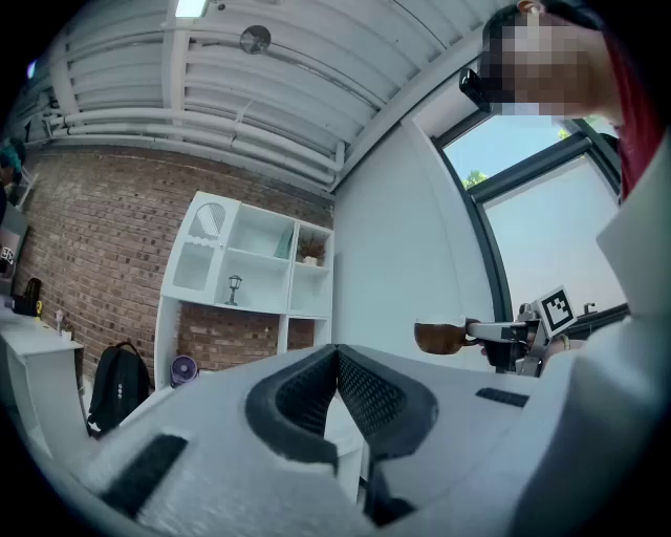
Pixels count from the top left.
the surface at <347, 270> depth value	1291 millimetres.
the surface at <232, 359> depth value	885 millimetres.
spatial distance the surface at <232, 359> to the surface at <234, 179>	1517 millimetres.
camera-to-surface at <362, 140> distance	1261 millimetres.
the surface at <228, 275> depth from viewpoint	961 millimetres.
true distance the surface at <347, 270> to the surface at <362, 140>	1249 millimetres.
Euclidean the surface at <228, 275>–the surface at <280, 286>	379 millimetres.
